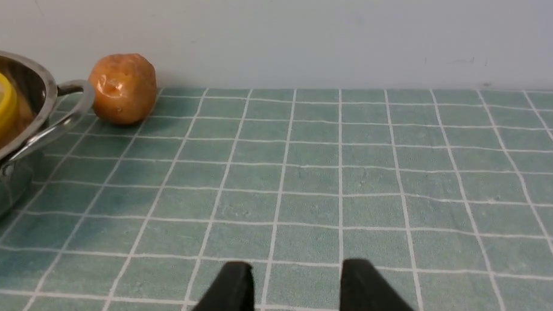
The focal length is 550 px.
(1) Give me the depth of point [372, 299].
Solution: 9 cm
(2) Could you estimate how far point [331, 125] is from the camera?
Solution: 52 cm
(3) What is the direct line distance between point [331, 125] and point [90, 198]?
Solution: 23 cm
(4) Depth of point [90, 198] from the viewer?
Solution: 43 cm
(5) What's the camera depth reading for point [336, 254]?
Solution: 37 cm
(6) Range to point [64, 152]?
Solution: 49 cm
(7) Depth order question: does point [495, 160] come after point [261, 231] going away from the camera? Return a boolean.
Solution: true
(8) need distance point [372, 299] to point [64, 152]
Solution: 45 cm
